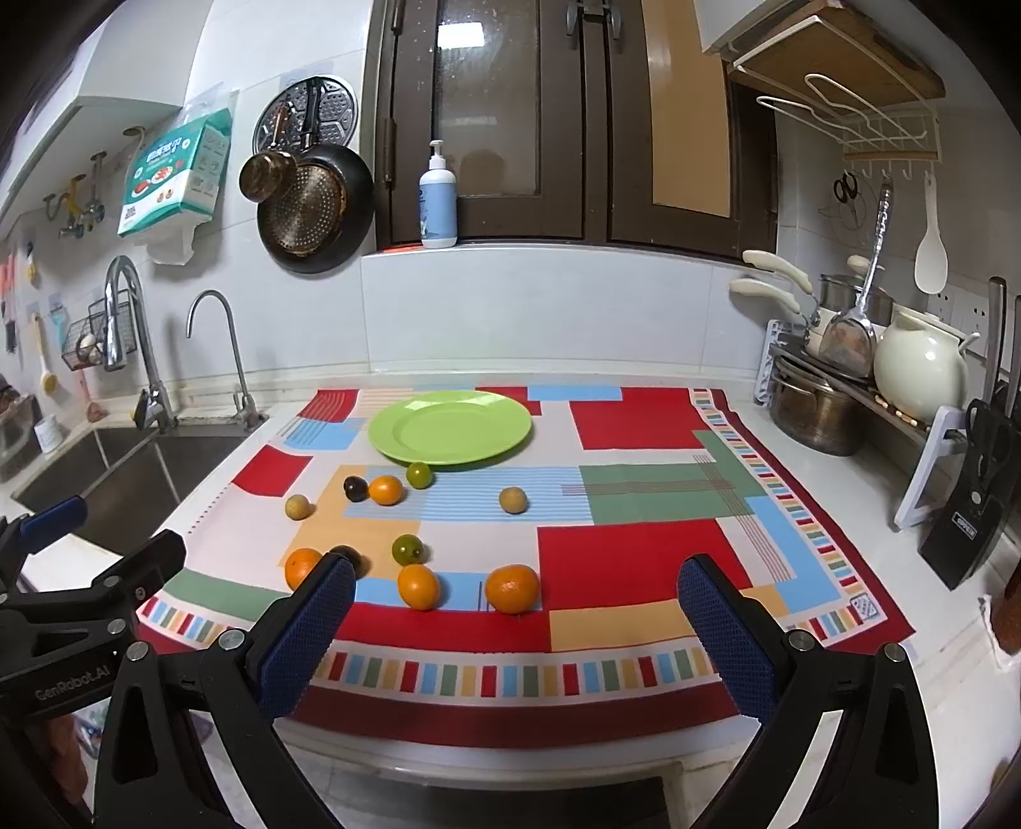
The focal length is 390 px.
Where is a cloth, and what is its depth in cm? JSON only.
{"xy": [638, 560], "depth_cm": 31.9}
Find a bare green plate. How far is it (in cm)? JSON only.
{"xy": [451, 426], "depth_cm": 53.4}
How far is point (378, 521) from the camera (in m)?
0.363
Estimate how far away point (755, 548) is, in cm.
31.9
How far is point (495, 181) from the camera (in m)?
0.571
